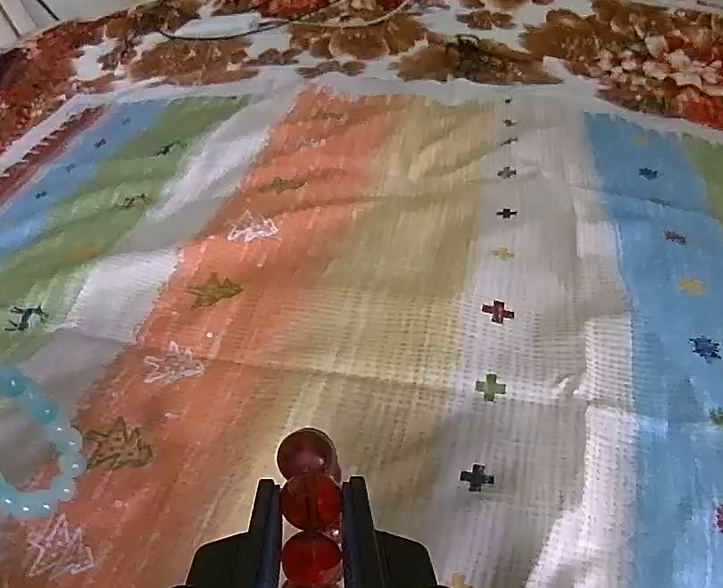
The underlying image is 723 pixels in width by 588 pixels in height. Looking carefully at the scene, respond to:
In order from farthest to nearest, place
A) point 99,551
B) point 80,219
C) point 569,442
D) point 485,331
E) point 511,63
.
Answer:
point 511,63, point 80,219, point 485,331, point 569,442, point 99,551

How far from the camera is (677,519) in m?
0.22

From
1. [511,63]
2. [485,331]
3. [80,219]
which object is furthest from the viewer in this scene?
[511,63]

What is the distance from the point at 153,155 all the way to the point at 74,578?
43.5cm

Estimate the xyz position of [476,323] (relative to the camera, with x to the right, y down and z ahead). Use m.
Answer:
(0.068, 0.016, 0.322)

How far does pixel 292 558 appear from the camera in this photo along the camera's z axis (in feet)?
0.35

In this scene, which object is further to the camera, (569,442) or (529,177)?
(529,177)

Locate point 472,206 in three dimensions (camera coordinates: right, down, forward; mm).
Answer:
(86, -69, 418)

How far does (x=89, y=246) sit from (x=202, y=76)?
389mm

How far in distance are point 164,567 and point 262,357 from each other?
137mm

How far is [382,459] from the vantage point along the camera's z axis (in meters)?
0.26

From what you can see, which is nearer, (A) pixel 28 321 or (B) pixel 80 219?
(A) pixel 28 321

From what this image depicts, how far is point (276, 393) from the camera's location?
29.7cm

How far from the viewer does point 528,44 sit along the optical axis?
0.68 metres

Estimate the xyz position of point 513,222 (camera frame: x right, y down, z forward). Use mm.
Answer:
(113, -54, 397)

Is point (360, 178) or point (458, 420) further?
point (360, 178)

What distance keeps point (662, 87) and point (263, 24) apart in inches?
23.47

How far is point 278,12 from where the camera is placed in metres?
0.83

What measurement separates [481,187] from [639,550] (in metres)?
0.31

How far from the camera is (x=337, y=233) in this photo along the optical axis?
0.41 m

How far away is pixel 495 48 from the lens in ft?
2.22

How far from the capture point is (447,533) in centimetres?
22.8

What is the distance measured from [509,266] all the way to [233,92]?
0.45 meters
